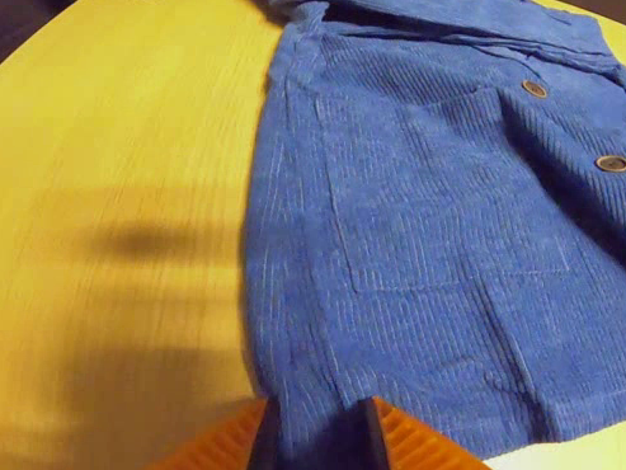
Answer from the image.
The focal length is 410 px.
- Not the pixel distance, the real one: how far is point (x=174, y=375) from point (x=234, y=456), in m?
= 0.062
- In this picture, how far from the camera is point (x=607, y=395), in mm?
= 124
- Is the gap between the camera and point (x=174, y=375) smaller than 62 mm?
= no
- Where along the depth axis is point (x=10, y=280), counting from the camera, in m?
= 0.165
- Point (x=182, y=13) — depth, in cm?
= 32.9
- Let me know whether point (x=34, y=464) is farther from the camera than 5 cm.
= yes
